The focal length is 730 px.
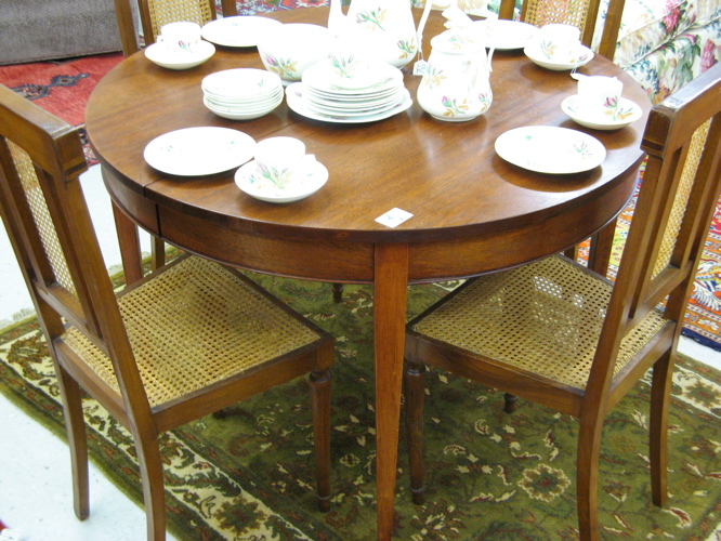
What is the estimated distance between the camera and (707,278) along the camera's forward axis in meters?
2.34

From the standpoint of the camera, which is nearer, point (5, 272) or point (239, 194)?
point (239, 194)

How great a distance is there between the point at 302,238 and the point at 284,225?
0.12 ft

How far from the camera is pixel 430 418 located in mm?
1826

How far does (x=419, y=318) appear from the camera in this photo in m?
1.43

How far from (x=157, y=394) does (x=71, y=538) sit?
1.72ft

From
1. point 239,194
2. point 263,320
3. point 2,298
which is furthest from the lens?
point 2,298

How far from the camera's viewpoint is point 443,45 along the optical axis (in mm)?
1308

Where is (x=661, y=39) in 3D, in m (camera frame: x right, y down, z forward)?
(1.21, -0.93, 2.92)

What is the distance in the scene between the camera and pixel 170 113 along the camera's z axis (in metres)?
1.46

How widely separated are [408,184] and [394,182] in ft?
0.08

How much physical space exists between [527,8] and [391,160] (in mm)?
1028

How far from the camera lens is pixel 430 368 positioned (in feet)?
6.54

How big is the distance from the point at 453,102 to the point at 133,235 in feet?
2.90

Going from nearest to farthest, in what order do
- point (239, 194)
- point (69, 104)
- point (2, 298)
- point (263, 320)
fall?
point (239, 194)
point (263, 320)
point (2, 298)
point (69, 104)

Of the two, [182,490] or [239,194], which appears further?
[182,490]

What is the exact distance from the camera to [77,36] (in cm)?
376

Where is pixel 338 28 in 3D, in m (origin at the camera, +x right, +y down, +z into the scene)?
(-0.05, -0.51, 1.54)

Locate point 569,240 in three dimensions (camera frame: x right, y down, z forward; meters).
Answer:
(0.36, -0.05, 1.24)

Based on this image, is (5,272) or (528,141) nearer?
(528,141)

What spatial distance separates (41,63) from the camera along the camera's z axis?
3.76 metres

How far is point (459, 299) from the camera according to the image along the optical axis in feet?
4.89

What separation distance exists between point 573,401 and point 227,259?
65cm
